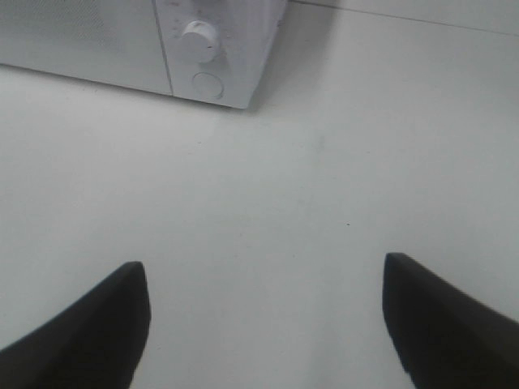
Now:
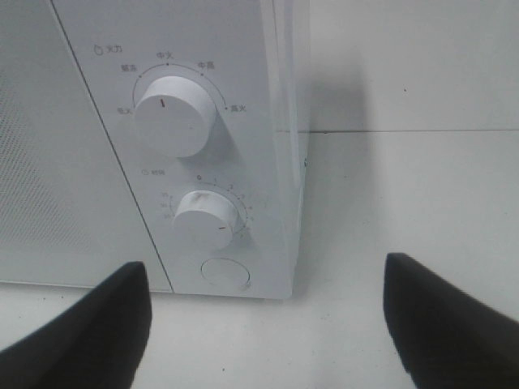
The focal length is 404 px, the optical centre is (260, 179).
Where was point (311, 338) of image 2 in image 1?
[257, 135]
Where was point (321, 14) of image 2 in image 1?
out of view
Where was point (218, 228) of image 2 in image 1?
[207, 47]
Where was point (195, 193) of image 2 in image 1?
[196, 22]
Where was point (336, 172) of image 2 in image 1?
[301, 36]
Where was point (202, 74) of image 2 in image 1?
out of view
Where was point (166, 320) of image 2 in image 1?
[167, 112]
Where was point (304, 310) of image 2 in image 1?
[256, 120]
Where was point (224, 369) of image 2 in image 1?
[201, 142]
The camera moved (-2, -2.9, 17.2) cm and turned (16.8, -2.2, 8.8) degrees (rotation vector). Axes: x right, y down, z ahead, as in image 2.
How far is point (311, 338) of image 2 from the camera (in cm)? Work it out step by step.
In image 1: (257, 135)
Lens distortion: small
Without the rotation = (257, 135) rotated by (-16.8, 2.2, -8.8) degrees = (275, 254)
Shift in y = 254 − 338 = -84 px
Pixels from centre = 254 − 179 = 75 px
Depth = (focal length × move down − pixels from centre × move ahead) ÷ shift = (404 × (-2.9) − 75 × 17.2) ÷ (-84) = (-1171.6 − 1290) ÷ (-84) = -2461.6 ÷ (-84) = 29.3 cm
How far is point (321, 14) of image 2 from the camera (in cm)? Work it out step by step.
In image 1: out of view, so can't triangulate
Depth ≈ 81.1 cm
